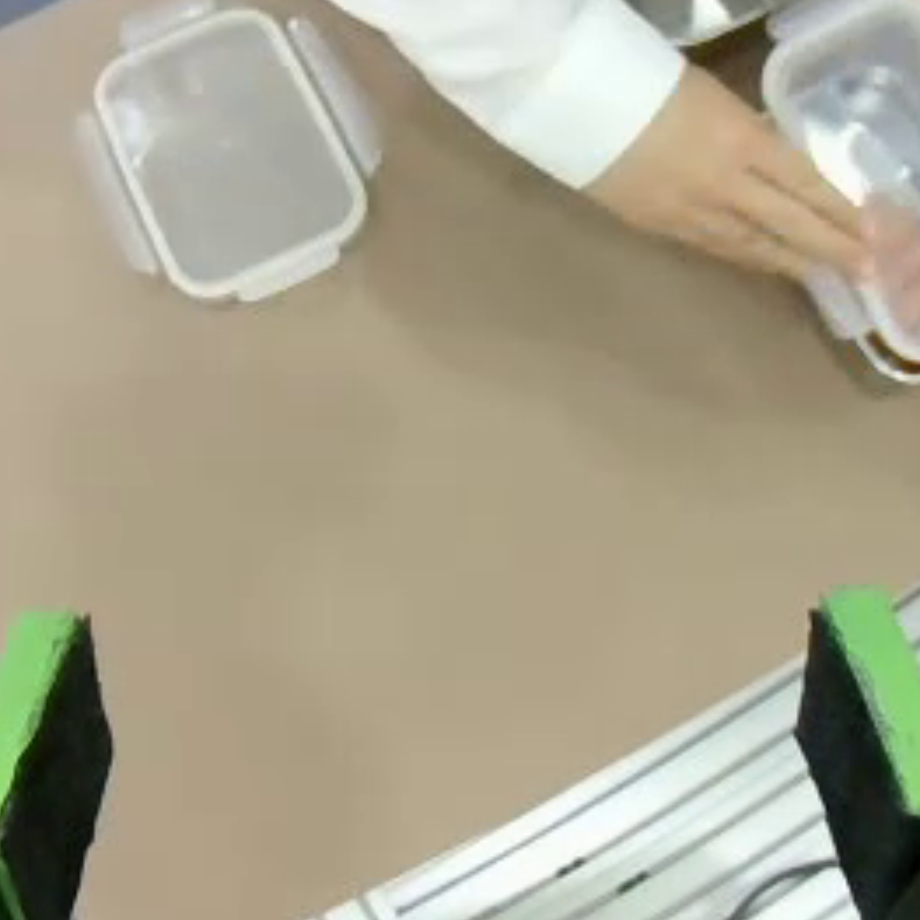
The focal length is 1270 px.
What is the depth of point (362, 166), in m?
0.775
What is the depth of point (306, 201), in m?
0.768
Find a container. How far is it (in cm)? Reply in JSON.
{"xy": [225, 131], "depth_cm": 78.6}
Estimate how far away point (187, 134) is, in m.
0.785
